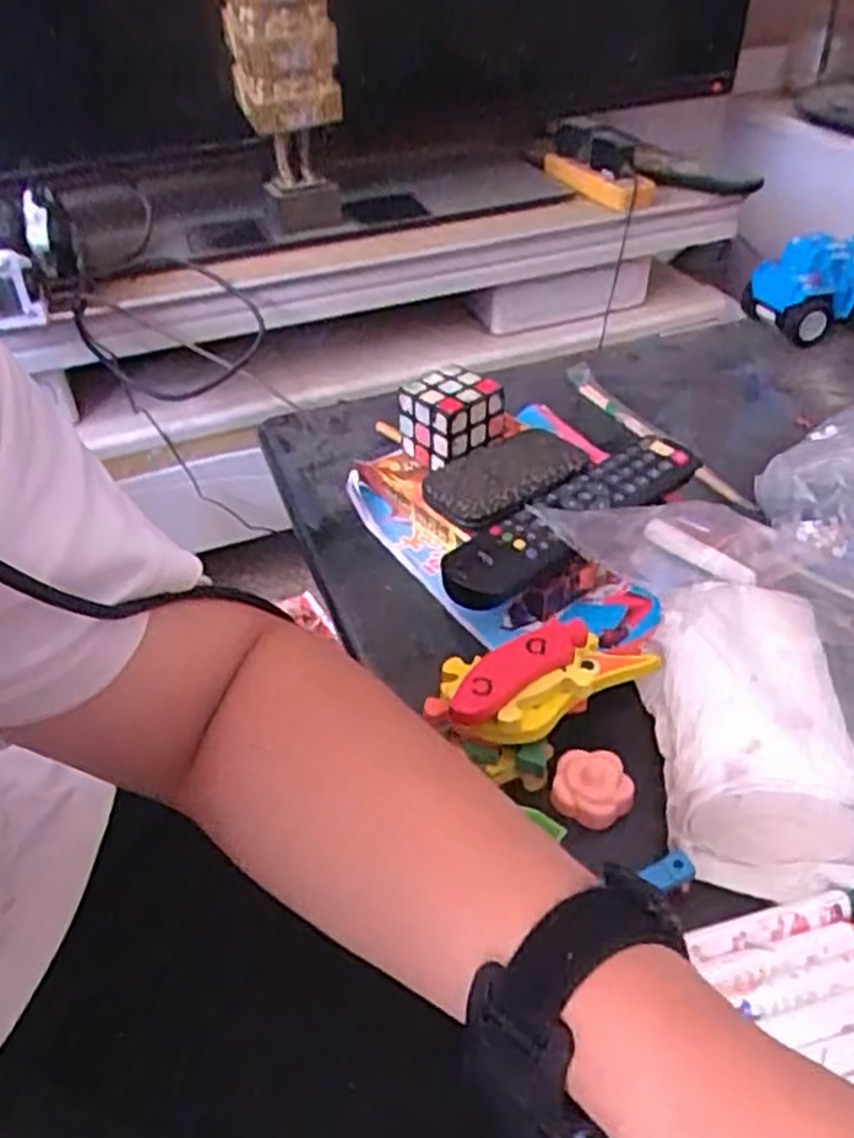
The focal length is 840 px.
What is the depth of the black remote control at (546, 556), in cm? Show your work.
Edges: (447, 596), (690, 453)
Real size across the line of sight ≈ 16.6 cm
Apparent size = √((690 − 447)² + (596 − 453)²) = 282 px
Depth = focal length × real size / apparent size = 840 × 16.6 / 282 = 49.4 cm
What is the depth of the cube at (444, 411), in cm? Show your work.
Edges: (398, 416), (504, 416)
Real size across the line of sight ≈ 7.2 cm
Apparent size = 504 − 398 = 106 px
Depth = focal length × real size / apparent size = 840 × 7.2 / 106 = 57.1 cm
